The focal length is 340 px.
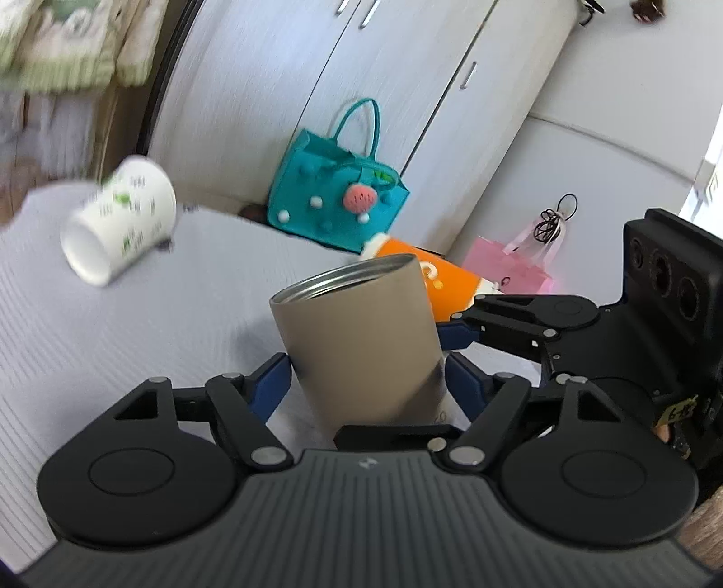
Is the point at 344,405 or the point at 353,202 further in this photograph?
the point at 353,202

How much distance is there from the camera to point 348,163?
2.171ft

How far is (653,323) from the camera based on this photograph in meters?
0.125

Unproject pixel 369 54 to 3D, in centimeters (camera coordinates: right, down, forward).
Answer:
(1.0, -57.7, 72.2)

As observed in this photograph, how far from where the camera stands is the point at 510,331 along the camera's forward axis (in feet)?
0.574

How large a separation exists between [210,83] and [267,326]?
0.695 metres

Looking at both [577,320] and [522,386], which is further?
[577,320]

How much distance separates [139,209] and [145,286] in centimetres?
5.5

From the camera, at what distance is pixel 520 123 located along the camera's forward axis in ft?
3.305

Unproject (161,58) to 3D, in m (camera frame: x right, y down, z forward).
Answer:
(-0.540, -0.587, 0.623)

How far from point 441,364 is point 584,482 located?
0.330 feet

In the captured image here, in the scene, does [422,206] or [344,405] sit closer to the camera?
[344,405]

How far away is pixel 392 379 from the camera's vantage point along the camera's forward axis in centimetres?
13.0

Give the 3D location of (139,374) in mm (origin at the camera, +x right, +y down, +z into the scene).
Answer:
(-126, 53, 152)

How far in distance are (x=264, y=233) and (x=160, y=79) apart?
60.0cm

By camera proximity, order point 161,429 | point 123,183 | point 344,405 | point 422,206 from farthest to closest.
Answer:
point 422,206 → point 123,183 → point 344,405 → point 161,429

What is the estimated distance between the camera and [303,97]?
739 mm

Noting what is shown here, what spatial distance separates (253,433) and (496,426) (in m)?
0.055

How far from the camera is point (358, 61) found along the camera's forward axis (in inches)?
28.59

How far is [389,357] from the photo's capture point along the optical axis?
0.128m

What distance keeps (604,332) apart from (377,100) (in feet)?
2.753

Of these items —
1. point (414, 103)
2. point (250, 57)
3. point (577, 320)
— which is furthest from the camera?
point (414, 103)

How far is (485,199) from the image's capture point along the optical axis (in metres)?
1.158
